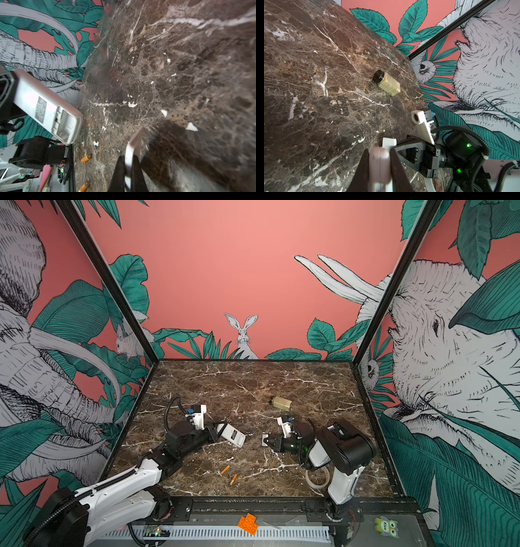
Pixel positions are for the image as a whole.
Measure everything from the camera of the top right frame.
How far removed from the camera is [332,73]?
0.809 ft

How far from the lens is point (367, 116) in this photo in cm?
28.8

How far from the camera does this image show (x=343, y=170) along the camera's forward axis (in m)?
0.19

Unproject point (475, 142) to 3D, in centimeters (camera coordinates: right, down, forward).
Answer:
(18.7, 9.8, 27.2)

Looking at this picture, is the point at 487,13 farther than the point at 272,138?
Yes

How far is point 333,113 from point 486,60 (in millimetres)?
779

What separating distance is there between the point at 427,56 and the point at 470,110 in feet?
1.37

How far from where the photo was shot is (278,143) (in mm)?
136

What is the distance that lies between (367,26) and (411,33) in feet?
1.02

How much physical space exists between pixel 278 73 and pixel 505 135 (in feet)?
2.79

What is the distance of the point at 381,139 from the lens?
11.65 inches

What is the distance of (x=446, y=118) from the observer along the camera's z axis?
71.8 centimetres

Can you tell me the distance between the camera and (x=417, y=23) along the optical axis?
2.102 feet

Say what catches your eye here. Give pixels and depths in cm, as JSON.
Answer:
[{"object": "black cap", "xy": [378, 76], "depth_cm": 34.7}]

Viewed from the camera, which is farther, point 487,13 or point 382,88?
point 487,13

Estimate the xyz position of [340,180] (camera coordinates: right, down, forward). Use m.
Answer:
(-0.091, 0.138, 0.183)

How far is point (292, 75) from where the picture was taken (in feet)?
0.58
